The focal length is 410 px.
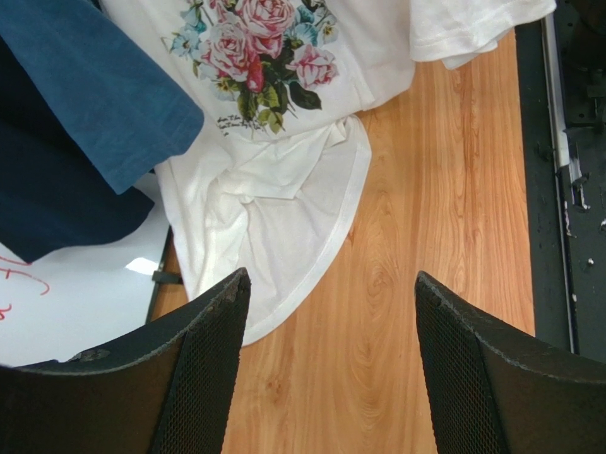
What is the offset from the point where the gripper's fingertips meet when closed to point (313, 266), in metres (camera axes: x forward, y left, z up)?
(0.324, -0.002, -0.025)

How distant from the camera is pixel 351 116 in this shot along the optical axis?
54.7 cm

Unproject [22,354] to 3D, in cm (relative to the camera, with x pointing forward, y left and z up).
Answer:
(44.9, 29.5, -13.4)

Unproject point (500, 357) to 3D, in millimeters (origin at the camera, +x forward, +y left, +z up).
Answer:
(73, -37, -24)

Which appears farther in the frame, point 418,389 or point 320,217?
point 320,217

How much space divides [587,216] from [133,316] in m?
0.53

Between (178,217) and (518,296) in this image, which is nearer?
(518,296)

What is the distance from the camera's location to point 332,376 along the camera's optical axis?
44.3cm

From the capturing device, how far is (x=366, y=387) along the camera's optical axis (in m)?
0.43

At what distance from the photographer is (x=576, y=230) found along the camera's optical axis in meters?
0.42

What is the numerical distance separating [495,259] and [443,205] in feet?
0.28

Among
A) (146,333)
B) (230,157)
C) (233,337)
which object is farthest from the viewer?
(230,157)

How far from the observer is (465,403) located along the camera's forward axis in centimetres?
8.9

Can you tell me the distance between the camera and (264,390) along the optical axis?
1.504ft

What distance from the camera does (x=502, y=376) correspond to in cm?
7.0

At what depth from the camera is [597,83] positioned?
18.15 inches

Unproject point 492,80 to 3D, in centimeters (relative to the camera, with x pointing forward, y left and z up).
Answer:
(51.6, -24.6, 19.1)

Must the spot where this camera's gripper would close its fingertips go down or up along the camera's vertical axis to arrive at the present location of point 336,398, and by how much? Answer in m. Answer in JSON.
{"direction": "down", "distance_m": 0.164}

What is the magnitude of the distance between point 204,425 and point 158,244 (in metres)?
0.46

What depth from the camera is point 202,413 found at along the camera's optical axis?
9.9 cm

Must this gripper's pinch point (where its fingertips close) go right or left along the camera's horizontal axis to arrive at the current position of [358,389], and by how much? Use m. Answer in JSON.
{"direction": "right", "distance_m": 0.049}

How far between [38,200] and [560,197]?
1.763ft

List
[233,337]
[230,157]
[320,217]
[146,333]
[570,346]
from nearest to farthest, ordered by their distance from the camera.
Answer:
[146,333]
[233,337]
[570,346]
[320,217]
[230,157]

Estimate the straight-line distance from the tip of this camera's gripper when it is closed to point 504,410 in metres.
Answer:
0.09

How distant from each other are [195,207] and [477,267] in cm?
33.7

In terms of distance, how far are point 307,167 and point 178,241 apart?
0.18m
